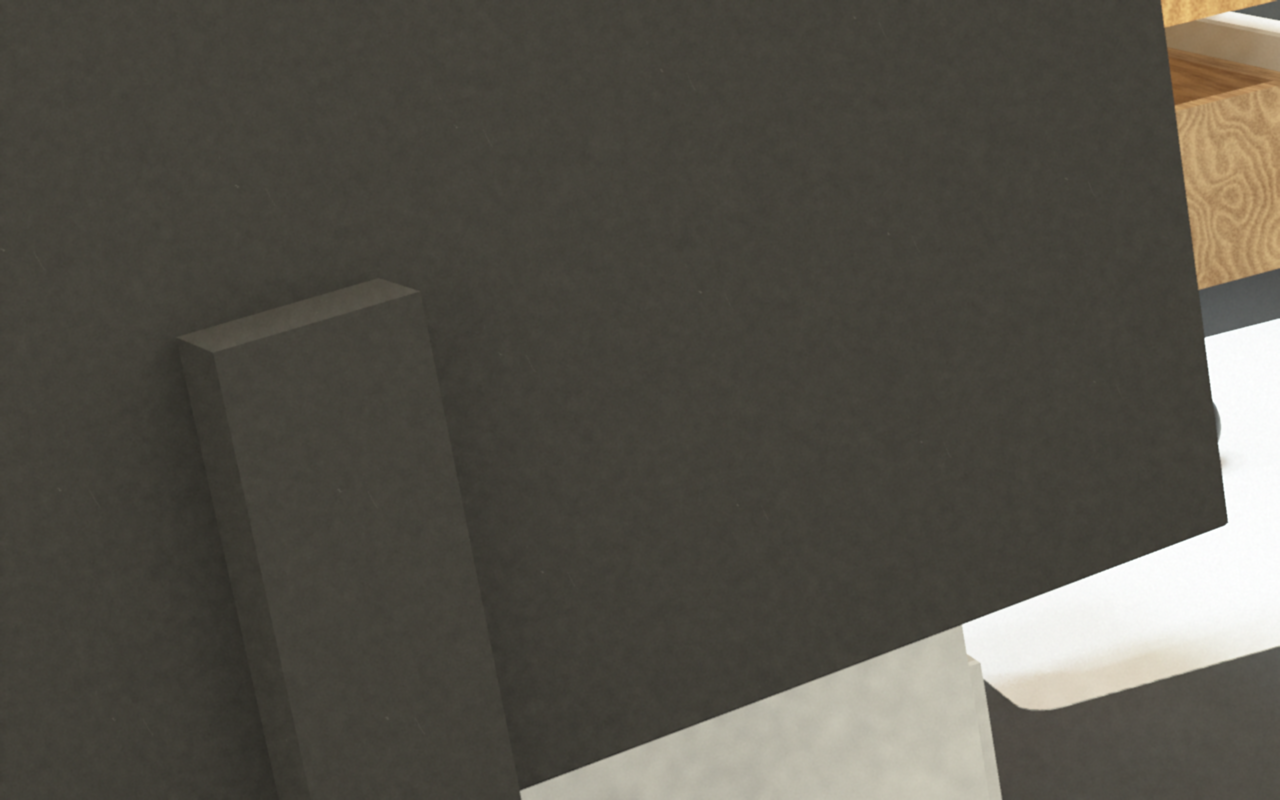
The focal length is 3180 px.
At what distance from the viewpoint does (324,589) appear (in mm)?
776

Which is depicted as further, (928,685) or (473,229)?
(928,685)

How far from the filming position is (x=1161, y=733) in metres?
1.142

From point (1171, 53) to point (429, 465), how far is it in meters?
0.405

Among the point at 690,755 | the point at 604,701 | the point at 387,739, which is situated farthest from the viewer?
the point at 690,755

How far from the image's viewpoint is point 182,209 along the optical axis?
2.527ft

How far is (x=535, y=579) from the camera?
834mm

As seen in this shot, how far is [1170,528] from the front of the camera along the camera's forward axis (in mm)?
933

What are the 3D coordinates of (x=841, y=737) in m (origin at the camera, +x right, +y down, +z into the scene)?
(0.062, 0.104, 0.982)

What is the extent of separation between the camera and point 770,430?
86.1 cm

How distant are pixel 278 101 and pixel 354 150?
0.024 m

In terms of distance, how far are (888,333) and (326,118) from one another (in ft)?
0.587

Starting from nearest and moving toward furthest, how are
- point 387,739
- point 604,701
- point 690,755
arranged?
point 387,739 → point 604,701 → point 690,755

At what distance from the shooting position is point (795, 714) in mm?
975

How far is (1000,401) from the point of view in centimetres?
89.6

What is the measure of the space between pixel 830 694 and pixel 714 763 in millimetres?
42

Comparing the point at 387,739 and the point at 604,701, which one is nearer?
the point at 387,739

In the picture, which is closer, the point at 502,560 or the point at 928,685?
the point at 502,560

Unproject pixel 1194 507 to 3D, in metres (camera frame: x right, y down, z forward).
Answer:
(0.163, 0.032, 0.936)

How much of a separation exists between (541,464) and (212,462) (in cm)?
9.5

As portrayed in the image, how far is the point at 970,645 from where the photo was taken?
1.255 m

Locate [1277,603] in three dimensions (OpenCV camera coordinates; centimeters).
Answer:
(24.9, 8.0, 124.1)

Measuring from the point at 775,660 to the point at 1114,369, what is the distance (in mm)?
134
